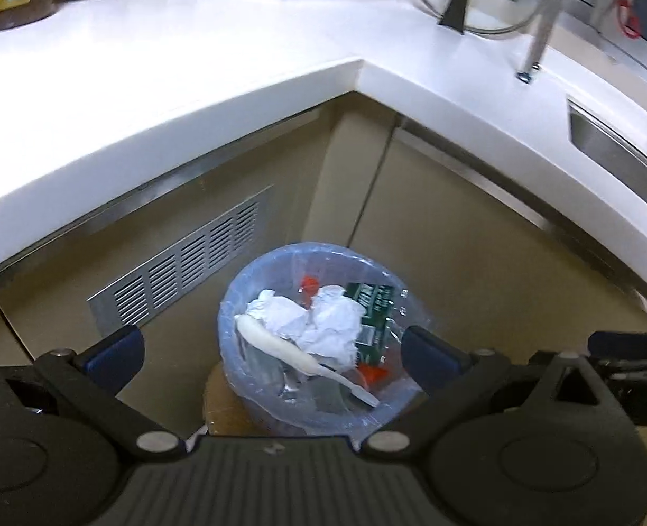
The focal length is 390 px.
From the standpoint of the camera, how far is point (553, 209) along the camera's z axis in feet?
1.137

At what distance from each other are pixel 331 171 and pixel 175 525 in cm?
47.3

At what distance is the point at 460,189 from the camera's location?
1.326ft

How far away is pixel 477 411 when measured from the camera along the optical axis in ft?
0.255

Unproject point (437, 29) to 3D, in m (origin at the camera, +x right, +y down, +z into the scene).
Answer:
(0.229, -0.430, 0.629)

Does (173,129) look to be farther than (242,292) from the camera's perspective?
No

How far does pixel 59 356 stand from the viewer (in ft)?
0.277

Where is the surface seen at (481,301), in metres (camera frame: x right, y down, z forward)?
(0.195, 0.049, 0.459)

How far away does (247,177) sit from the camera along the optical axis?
0.356m

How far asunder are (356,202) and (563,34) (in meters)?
0.664

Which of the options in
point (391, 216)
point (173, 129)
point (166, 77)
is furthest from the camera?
point (391, 216)

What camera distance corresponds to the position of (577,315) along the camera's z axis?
1.269 feet

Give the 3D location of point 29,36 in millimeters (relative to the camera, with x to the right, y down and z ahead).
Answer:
(-301, -235, 274)

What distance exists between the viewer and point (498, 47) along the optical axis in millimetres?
699

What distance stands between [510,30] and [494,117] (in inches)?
21.63

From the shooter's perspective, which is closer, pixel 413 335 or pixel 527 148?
pixel 413 335

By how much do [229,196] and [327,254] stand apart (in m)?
0.192

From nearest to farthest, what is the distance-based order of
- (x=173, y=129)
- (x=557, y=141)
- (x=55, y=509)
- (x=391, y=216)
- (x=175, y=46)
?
1. (x=55, y=509)
2. (x=173, y=129)
3. (x=175, y=46)
4. (x=557, y=141)
5. (x=391, y=216)

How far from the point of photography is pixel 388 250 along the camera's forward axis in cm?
50.6

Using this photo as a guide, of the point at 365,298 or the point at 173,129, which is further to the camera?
the point at 365,298

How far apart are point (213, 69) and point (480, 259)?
34.4 cm

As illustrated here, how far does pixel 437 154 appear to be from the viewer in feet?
1.298

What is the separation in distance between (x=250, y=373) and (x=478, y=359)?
0.310m
